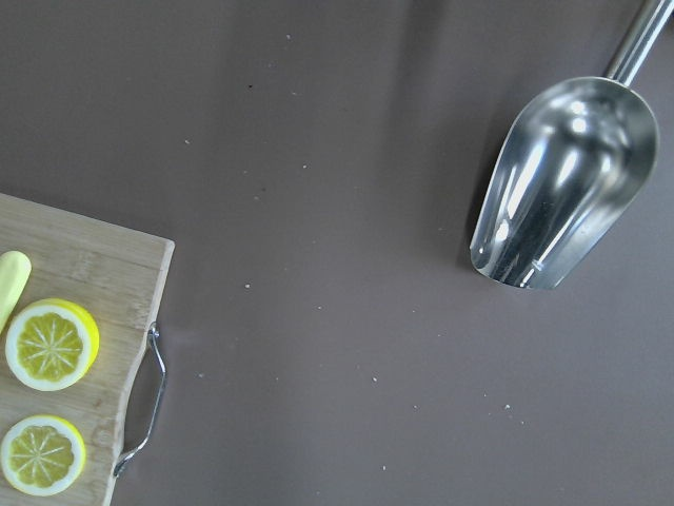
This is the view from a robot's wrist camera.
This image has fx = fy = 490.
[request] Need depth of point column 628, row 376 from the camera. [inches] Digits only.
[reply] 14.6
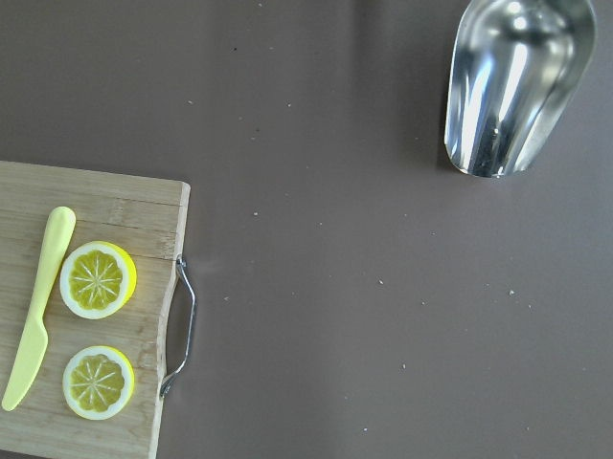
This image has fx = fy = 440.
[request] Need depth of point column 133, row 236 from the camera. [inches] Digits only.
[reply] 14.3
